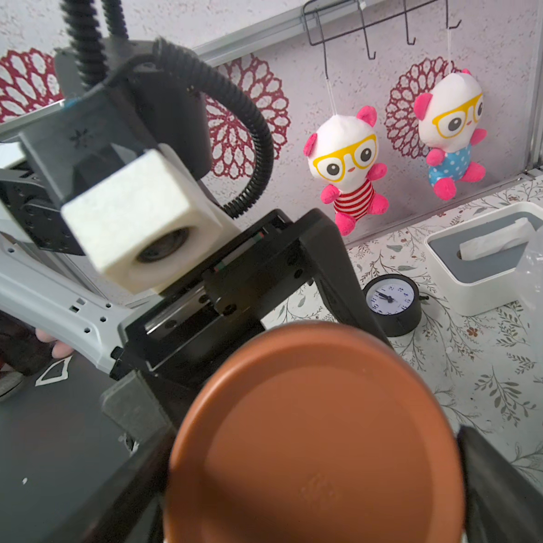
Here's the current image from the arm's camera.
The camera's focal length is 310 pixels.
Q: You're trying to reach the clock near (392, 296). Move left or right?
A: Right.
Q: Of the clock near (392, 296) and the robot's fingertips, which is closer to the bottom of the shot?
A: The robot's fingertips.
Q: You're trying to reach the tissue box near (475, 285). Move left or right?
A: Right.
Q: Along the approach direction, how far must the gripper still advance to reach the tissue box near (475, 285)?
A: 30.0cm.
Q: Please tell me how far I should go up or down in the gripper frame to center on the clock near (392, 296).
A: Down: 15.2cm.
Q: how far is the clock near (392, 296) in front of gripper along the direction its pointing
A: 33.9cm.
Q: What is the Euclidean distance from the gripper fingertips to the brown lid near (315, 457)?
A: 1.3cm.
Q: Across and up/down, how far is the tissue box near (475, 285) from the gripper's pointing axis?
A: Right: 20.8cm, then down: 11.2cm.
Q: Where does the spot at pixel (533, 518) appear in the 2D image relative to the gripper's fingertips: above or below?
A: Below.
